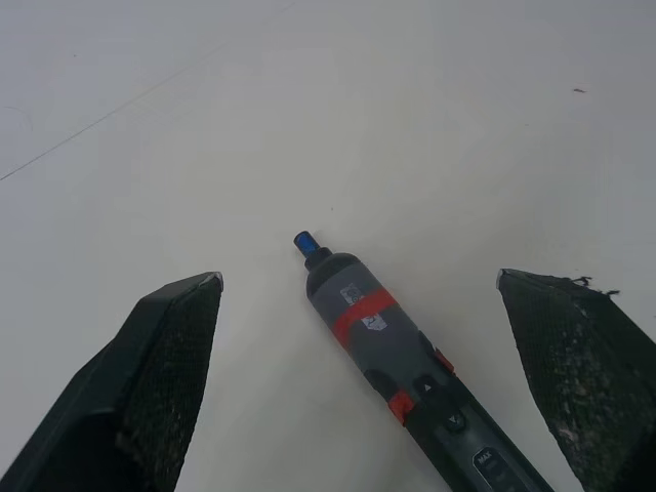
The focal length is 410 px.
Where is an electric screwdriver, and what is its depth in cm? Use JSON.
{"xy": [461, 440], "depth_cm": 14.6}
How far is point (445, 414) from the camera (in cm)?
15.0
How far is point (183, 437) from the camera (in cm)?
7.6
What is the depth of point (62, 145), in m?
0.298
